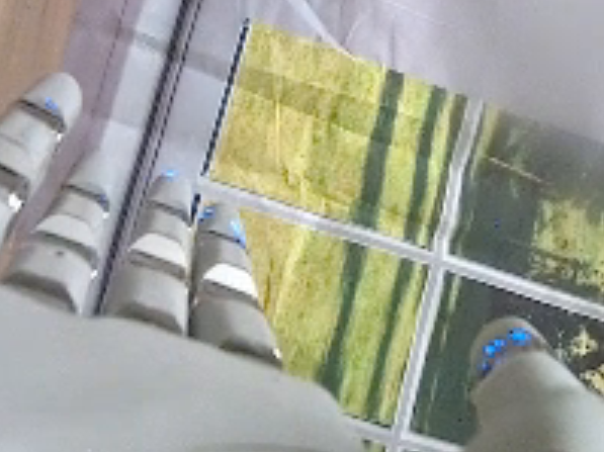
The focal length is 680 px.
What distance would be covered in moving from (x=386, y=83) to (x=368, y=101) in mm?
20

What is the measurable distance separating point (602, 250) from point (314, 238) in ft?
0.778

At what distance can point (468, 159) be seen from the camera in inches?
21.67

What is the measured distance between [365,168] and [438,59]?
100 mm

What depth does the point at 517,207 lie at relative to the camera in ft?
1.840

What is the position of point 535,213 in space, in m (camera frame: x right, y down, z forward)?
(0.185, -0.012, 0.564)

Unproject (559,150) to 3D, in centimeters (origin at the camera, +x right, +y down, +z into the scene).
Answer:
(20.4, -5.9, 55.9)

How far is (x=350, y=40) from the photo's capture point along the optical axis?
52.5 centimetres

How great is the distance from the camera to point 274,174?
522mm

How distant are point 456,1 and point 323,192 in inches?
6.94

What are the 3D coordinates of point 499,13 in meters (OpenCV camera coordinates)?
(0.155, -0.158, 0.542)

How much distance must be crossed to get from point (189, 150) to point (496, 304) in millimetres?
267

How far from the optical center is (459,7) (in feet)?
1.761

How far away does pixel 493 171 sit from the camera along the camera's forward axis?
1.820ft

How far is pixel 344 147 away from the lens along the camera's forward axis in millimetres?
531

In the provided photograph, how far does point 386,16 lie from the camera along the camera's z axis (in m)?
0.528

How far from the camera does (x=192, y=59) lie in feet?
1.668
